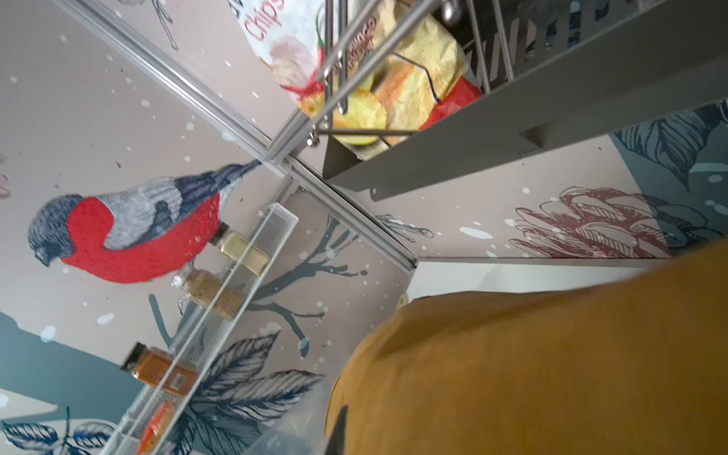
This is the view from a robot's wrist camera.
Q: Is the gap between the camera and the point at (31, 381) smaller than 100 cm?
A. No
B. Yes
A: B. Yes
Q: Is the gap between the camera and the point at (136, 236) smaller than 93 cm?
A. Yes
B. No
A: A. Yes
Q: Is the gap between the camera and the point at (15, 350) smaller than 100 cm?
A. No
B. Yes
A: B. Yes
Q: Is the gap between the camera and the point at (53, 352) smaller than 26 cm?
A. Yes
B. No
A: B. No
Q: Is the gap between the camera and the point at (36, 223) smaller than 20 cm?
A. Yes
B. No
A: B. No
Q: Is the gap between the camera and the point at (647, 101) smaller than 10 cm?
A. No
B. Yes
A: A. No
